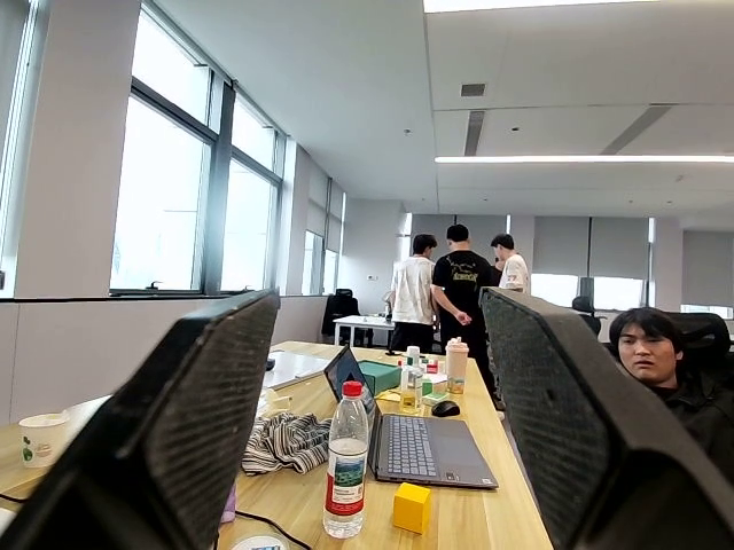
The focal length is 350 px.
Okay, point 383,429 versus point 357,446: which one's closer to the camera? point 357,446
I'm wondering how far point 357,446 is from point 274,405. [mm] around 557 mm
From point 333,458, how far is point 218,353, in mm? around 545 mm
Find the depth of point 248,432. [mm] around 85 mm
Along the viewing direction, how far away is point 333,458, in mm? around 547 mm
